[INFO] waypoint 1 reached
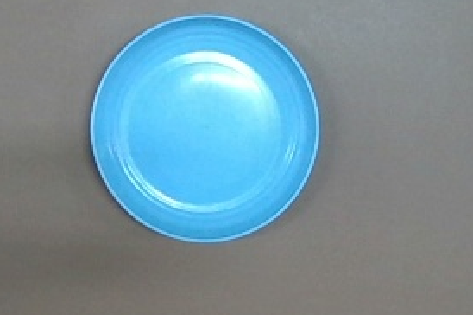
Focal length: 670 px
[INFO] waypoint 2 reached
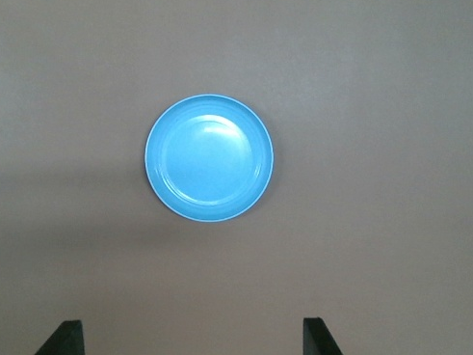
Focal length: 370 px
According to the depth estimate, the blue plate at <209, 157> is 59.4 centimetres from the camera.
